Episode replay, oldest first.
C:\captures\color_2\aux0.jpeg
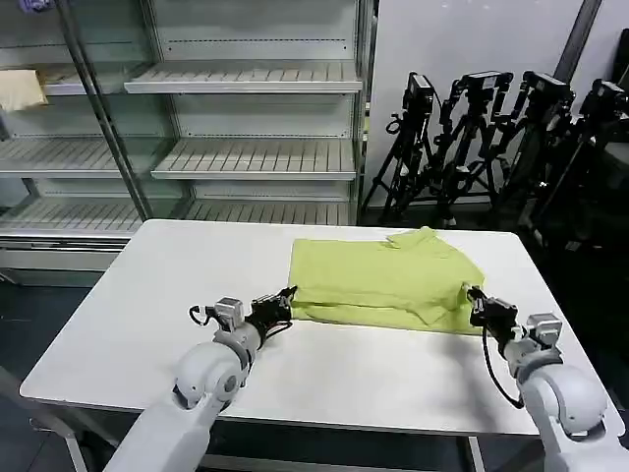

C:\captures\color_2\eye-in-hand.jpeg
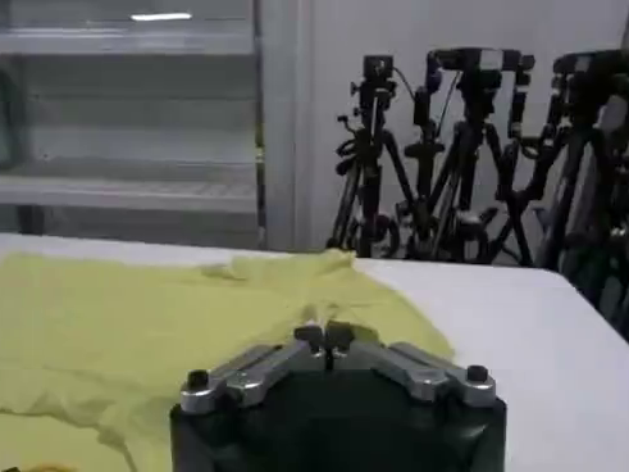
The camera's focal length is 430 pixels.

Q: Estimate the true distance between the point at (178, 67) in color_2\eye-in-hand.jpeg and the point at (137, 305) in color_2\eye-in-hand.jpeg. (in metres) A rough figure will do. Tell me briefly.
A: Estimated: 1.1 m.
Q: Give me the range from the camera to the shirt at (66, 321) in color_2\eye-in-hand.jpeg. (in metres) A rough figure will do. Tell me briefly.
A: It's about 0.4 m away.
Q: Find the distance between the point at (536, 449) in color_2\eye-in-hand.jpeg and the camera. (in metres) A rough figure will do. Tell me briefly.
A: I'd say 0.3 m.
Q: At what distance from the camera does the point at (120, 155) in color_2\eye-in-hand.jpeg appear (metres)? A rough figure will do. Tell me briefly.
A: 1.4 m.
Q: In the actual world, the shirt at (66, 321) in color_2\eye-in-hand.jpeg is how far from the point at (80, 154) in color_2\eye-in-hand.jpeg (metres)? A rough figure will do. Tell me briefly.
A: About 1.2 m apart.
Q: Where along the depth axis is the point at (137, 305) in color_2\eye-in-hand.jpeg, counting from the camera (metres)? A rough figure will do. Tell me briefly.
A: Roughly 0.4 m.
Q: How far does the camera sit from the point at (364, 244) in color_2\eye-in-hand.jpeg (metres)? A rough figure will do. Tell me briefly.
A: It's 1.1 m away.
